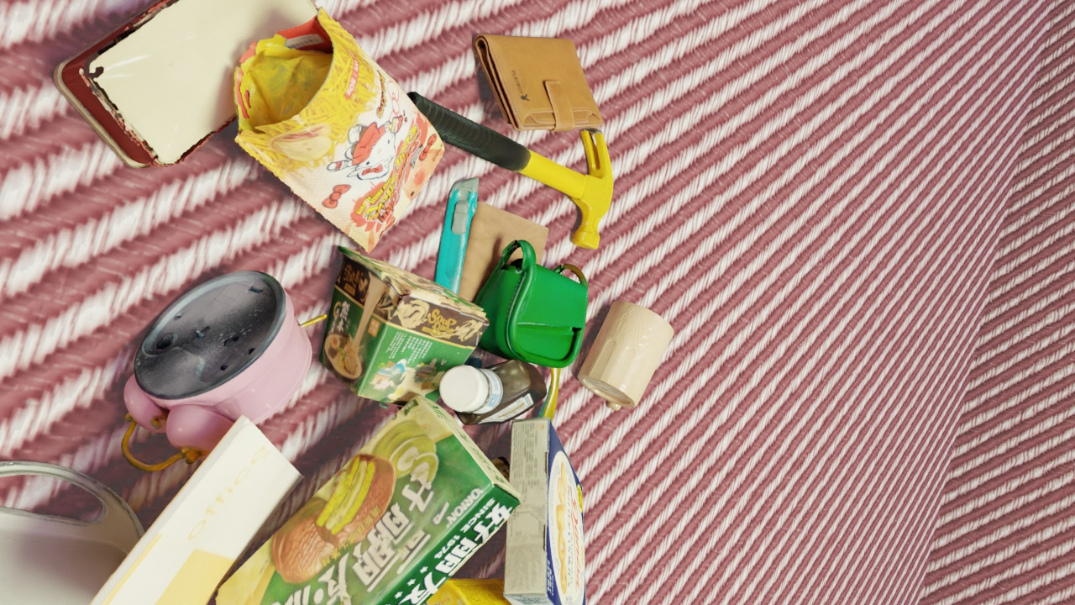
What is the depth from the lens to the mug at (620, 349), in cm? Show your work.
Edges: (653, 311), (607, 405)
True size parallel to the image plane ≈ 12.9 cm
Size in the image = √((653 - 607)² + (405 - 311)²) = 105 px
Focal length ≈ 770 px
Depth = focal length · true size / size in the image = 770 · 12.9 / 105 = 94.6 cm
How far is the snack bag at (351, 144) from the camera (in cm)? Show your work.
Edges: (247, 49), (416, 194)
True size parallel to the image plane ≈ 17.2 cm
Size in the image = √((416 - 247)² + (194 - 49)²) = 223 px
Depth = focal length · true size / size in the image = 770 · 17.2 / 223 = 59.4 cm
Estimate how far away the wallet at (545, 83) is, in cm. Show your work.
Edges: (474, 37), (602, 124)
True size parallel to the image plane ≈ 15.8 cm
Size in the image = √((602 - 474)² + (124 - 37)²) = 155 px
Depth = focal length · true size / size in the image = 770 · 15.8 / 155 = 78.5 cm
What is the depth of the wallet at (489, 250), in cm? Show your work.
Edges: (497, 208), (472, 302)
True size parallel to the image plane ≈ 10.2 cm
Size in the image = √((497 - 472)² + (302 - 208)²) = 97 px
Depth = focal length · true size / size in the image = 770 · 10.2 / 97 = 81.0 cm
